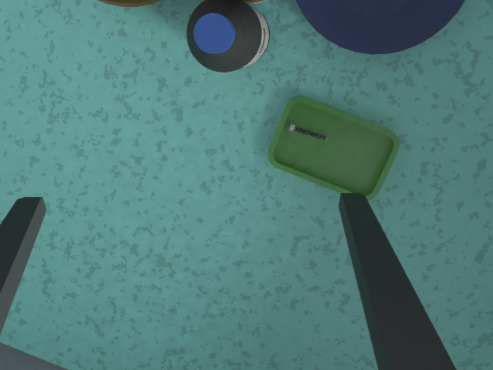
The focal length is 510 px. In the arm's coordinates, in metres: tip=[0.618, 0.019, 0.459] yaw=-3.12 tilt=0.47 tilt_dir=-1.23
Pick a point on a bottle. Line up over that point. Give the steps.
Bottle: pixel (227, 33)
Going straight down, the gripper lands at: (279, 83)
Error right in the image ≈ -0.031 m
Error up in the image ≈ 0.049 m
Image right, in the arm's axes = (cos(yaw), sin(yaw)) = (cos(-3.12), sin(-3.12)) = (-1.000, -0.022)
Image up, in the arm's axes = (-sin(yaw), cos(yaw)) = (0.022, -1.000)
Move = error right × image right + error up × image up = -0.031 × (-1.000, -0.022) + 0.049 × (0.022, -1.000) = (0.032, -0.048) m
Goal = tip + move = (0.618, 0.019) + (0.032, -0.048) = (0.650, -0.029) m
Distance to move = √(0.032² + (-0.048)²) = 0.058 m
Lined up before the move (within 0.02 m)? 0.058 ≥ 0.02, so no
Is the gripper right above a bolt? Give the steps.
Bolt: pixel (306, 132)
Going straight down, the gripper lands at: (279, 83)
Error right in the image ≈ 0.029 m
Error up in the image ≈ -0.050 m
Image right, in the arm's axes = (cos(yaw), sin(yaw)) = (cos(-3.12), sin(-3.12)) = (-1.000, -0.022)
Image up, in the arm's axes = (-sin(yaw), cos(yaw)) = (0.022, -1.000)
Move = error right × image right + error up × image up = 0.029 × (-1.000, -0.022) + (-0.050) × (0.022, -1.000) = (-0.030, 0.049) m
Goal = tip + move = (0.618, 0.019) + (-0.030, 0.049) = (0.588, 0.068) m
Distance to move = √((-0.030)² + 0.049²) = 0.057 m
Lined up (within 0.02 m)? 0.057 ≥ 0.02, so no
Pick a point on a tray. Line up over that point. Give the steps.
Tray: pixel (343, 152)
Going straight down, the gripper lands at: (279, 83)
Error right in the image ≈ 0.068 m
Error up in the image ≈ -0.072 m
Image right, in the arm's axes = (cos(yaw), sin(yaw)) = (cos(-3.12), sin(-3.12)) = (-1.000, -0.022)
Image up, in the arm's axes = (-sin(yaw), cos(yaw)) = (0.022, -1.000)
Move = error right × image right + error up × image up = 0.068 × (-1.000, -0.022) + (-0.072) × (0.022, -1.000) = (-0.070, 0.071) m
Goal = tip + move = (0.618, 0.019) + (-0.070, 0.071) = (0.548, 0.090) m
Distance to move = √((-0.070)² + 0.071²) = 0.100 m
Lined up before the move (within 0.02 m)? 0.100 ≥ 0.02, so no
